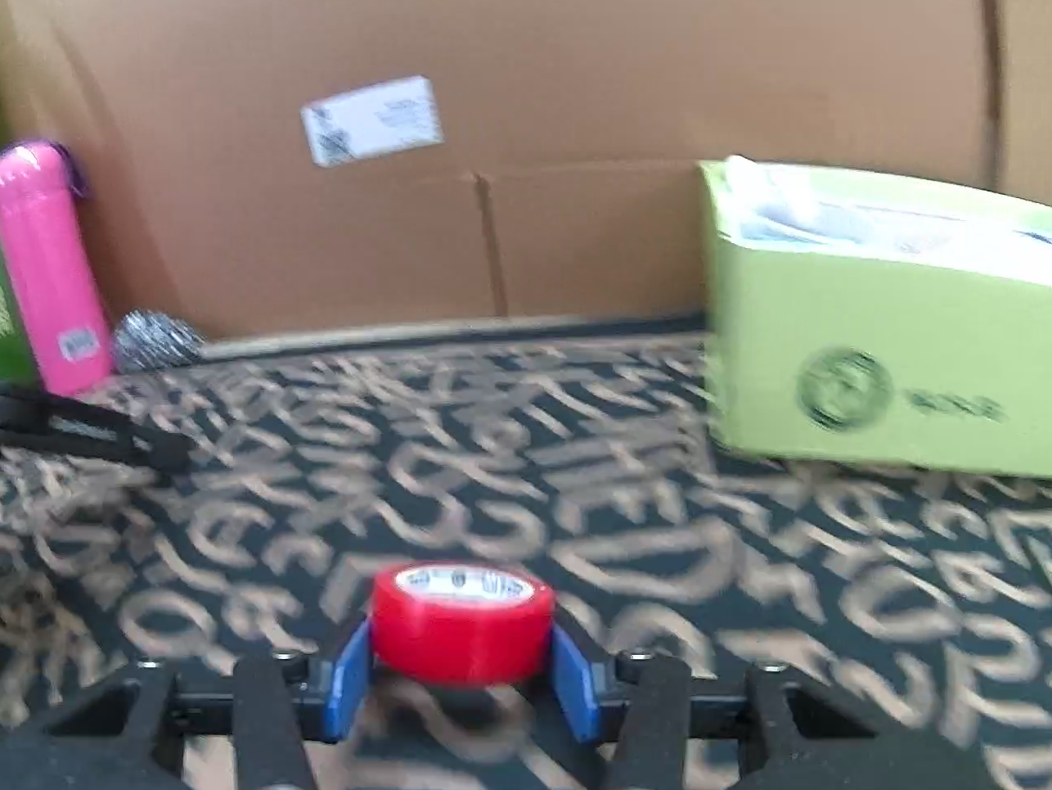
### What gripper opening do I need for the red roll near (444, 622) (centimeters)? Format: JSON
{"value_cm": 3.9}

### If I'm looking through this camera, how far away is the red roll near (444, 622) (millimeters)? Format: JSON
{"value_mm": 116}

